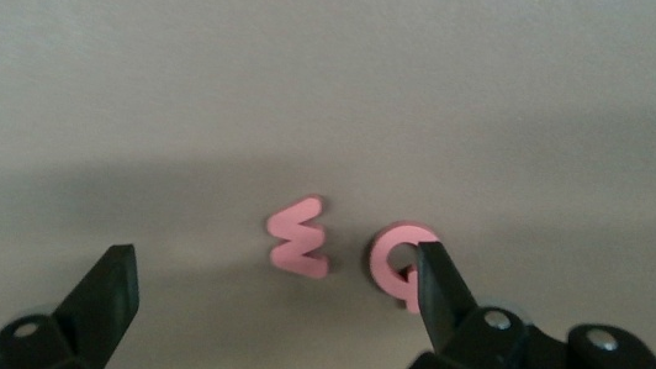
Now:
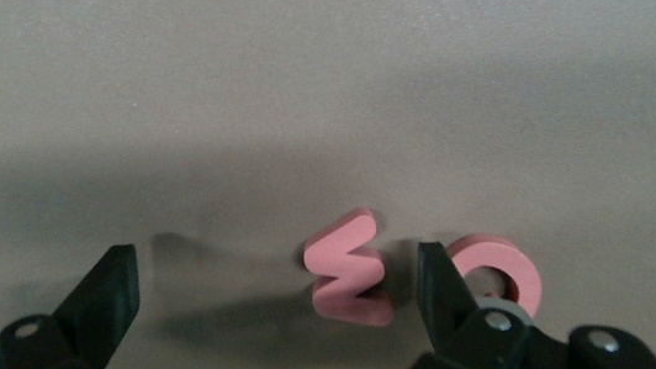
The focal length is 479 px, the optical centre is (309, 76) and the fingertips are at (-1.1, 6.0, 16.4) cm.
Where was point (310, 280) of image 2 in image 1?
[269, 242]
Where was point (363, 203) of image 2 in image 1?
[314, 190]
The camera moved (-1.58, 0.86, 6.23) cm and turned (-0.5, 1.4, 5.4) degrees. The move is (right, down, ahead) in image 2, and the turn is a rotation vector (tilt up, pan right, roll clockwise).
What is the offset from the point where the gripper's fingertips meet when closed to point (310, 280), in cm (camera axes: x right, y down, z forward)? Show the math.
Match in image 1: (269, 242)
Lens distortion: small
Without the rotation = (269, 242) rotated by (0.5, -1.4, -5.4) degrees = (273, 241)
Shift in y = 241 - 280 = -39 px
Pixels from centre = 241 - 76 = 165 px
Depth = (focal length * move down - pixels from centre * move ahead) / shift = (479 * 0.86 - 165 * 6.23) / (-39) = (411.94 - 1027.95) / (-39) = -616.01 / (-39) = 15.8 cm
Right of the camera = (x - centre x) * depth / focal length = (310 - 309) * 15.8 / 479 = 0.0 cm
Down from the camera = (y - centre y) * depth / focal length = (280 - 76) * 15.8 / 479 = 6.7 cm
From the fingertips = (right, down, depth) - fingertips = (0.0, 6.7, 15.8) - (-1.1, 6.0, 16.4) = (1.1, 0.7, -0.6) cm
Between the fingers? yes
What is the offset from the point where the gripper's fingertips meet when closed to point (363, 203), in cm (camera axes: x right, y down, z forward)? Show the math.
Match in image 1: (314, 190)
Lens distortion: small
Without the rotation = (314, 190) rotated by (0.5, -1.4, -5.4) degrees = (313, 185)
Shift in x = 313 - 363 = -50 px
Pixels from centre = 313 - 309 = 4 px
Depth = (focal length * move right - pixels from centre * move ahead) / shift = (479 * (-1.58) - 4 * 6.23) / (-50) = (-756.82 - 24.92) / (-50) = -781.74 / (-50) = 15.6 cm
Right of the camera = (x - centre x) * depth / focal length = (363 - 309) * 15.6 / 479 = 1.8 cm
Down from the camera = (y - centre y) * depth / focal length = (203 - 76) * 15.6 / 479 = 4.1 cm
From the fingertips = (right, down, depth) - fingertips = (1.8, 4.1, 15.6) - (-1.1, 6.0, 16.4) = (2.9, -1.9, -0.8) cm
Between the fingers? no
